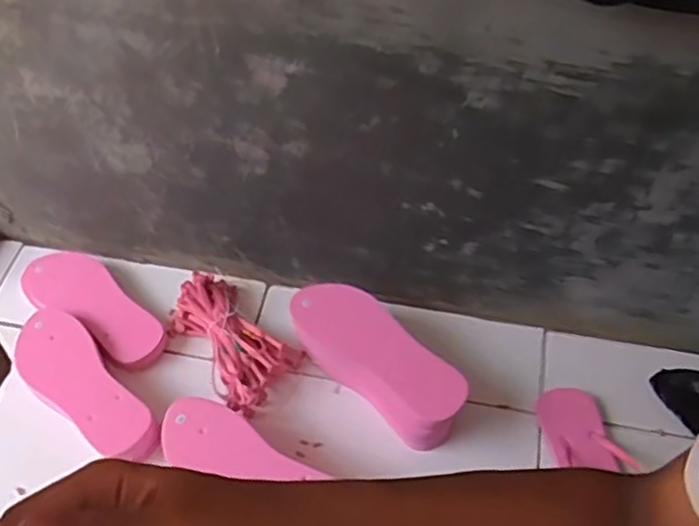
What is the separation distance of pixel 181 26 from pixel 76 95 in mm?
183

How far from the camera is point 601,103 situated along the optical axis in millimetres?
650

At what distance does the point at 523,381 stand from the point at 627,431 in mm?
132

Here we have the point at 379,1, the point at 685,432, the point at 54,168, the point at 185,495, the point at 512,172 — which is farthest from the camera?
the point at 54,168

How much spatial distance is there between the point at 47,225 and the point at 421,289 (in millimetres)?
560

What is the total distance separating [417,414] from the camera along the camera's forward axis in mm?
774

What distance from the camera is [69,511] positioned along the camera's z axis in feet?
0.872

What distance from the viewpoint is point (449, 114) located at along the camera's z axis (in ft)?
2.304

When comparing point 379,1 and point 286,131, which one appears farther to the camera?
point 286,131

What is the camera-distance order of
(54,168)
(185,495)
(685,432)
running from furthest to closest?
(54,168) → (685,432) → (185,495)

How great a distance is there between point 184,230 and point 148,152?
0.141 m

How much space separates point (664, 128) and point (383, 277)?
15.78 inches

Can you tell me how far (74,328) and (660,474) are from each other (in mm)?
737

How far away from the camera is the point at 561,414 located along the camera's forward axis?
83.3 cm

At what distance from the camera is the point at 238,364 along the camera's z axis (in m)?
0.858

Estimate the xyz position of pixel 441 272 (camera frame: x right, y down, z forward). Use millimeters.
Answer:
(120, 12, 898)

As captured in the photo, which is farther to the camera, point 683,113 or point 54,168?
point 54,168

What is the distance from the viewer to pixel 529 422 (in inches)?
33.56

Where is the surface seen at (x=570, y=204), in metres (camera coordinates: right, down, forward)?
(0.242, -0.064, 0.758)

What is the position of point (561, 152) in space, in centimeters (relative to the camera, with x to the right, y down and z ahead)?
(21.7, -11.3, 70.7)

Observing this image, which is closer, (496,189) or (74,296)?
(496,189)

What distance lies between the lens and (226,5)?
666 millimetres

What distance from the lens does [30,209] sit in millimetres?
1002
